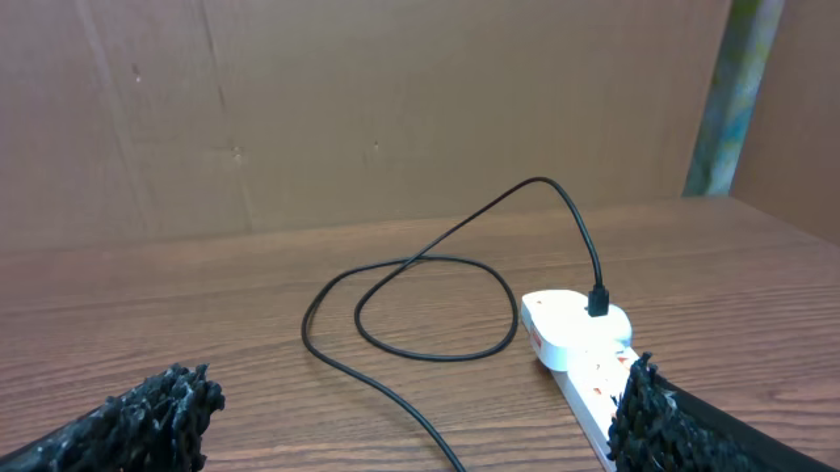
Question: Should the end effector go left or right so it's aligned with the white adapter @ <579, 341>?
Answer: Right.

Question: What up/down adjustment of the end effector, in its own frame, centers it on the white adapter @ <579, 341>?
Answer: 12.4 cm down.

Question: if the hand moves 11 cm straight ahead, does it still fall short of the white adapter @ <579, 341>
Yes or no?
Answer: Yes.

